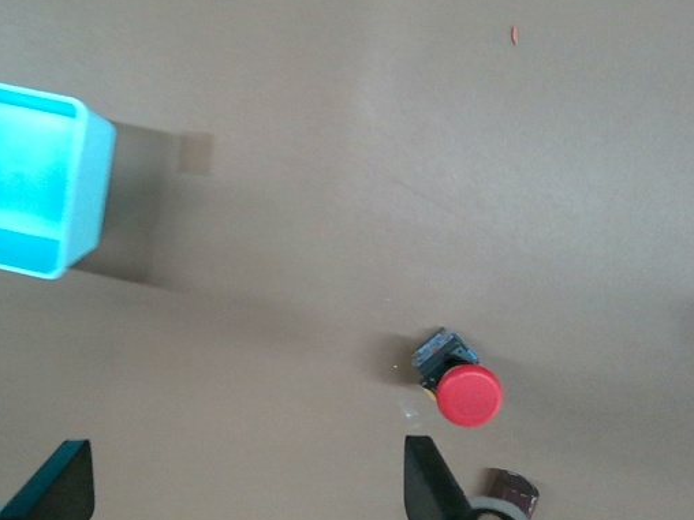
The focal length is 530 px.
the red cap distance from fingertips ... 18.9 cm
